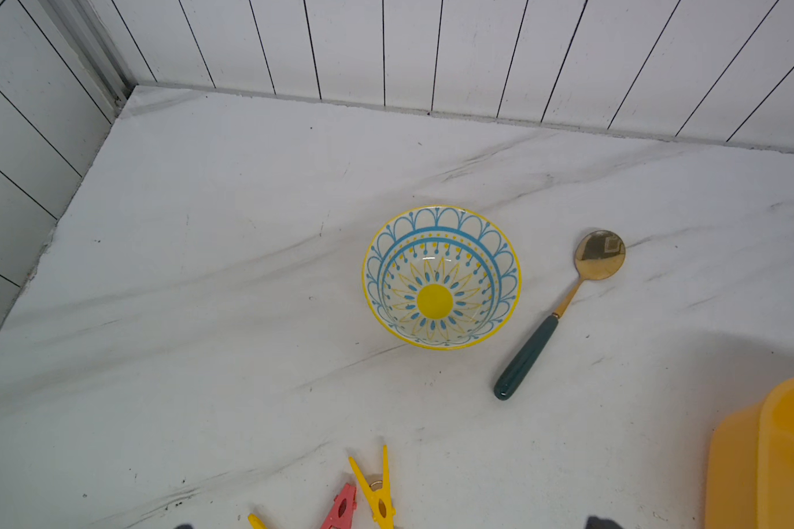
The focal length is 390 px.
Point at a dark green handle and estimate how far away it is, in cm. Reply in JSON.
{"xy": [528, 352], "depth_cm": 31.5}
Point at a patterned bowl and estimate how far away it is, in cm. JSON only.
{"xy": [440, 273], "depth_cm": 34.6}
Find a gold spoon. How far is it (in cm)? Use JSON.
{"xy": [602, 251], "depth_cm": 34.6}
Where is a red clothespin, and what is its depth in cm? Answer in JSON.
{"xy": [339, 519], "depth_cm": 27.0}
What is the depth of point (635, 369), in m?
0.321
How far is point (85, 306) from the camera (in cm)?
34.3
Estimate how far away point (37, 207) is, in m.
0.406
